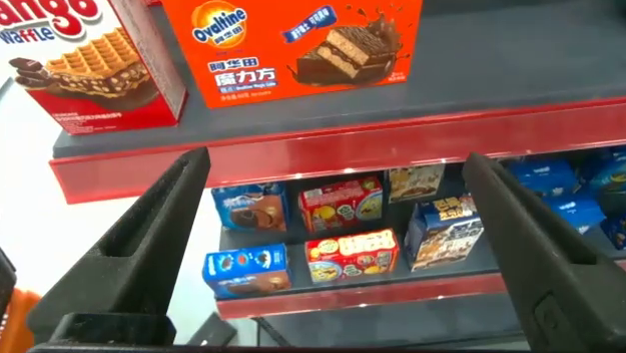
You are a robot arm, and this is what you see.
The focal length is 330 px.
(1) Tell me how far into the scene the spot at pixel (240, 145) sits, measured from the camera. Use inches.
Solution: 9.7
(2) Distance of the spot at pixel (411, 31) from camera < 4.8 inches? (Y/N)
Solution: N
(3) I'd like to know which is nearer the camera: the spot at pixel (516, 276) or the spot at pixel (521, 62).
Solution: spot at pixel (516, 276)
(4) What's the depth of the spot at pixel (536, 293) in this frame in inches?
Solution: 3.4
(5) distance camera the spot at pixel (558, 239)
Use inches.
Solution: 3.4
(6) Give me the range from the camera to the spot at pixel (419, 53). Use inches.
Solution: 11.6
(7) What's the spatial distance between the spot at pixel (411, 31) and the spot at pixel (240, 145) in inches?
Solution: 5.9
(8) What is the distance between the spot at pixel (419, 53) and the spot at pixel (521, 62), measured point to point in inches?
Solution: 3.3
